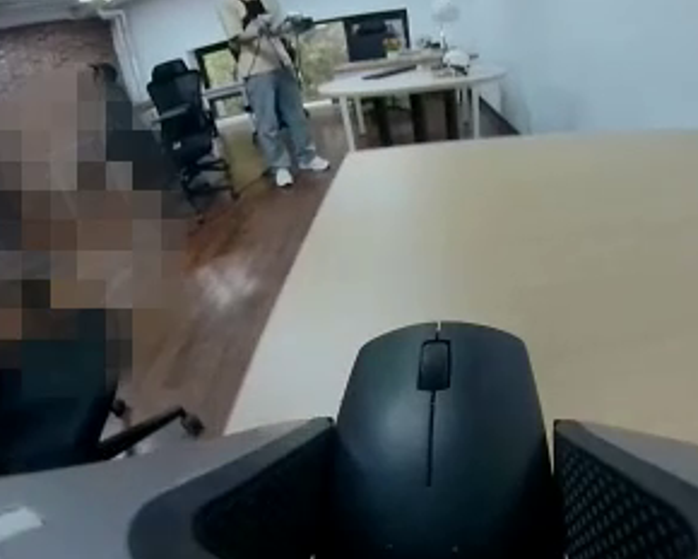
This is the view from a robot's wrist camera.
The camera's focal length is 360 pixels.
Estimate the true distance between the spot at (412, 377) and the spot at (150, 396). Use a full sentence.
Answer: The distance separating the spot at (412, 377) and the spot at (150, 396) is roughly 160.5 cm.
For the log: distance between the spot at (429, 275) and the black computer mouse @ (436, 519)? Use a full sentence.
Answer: In the real scene, the spot at (429, 275) and the black computer mouse @ (436, 519) are separated by 25.9 cm, point to point.
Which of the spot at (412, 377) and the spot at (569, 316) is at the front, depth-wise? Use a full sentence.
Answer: Looking at the spot at (412, 377) and the spot at (569, 316), what sits nearer the lens is the spot at (412, 377).
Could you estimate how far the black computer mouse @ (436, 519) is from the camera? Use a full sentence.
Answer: The black computer mouse @ (436, 519) appears at a camera distance of 8.8 cm.
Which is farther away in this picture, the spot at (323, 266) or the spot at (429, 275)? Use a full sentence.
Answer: Between the spot at (323, 266) and the spot at (429, 275), the more distant from the lens is the spot at (323, 266).
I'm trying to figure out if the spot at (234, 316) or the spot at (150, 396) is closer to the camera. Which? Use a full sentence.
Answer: The nearer to the camera, of the spot at (234, 316) and the spot at (150, 396), is the spot at (150, 396).
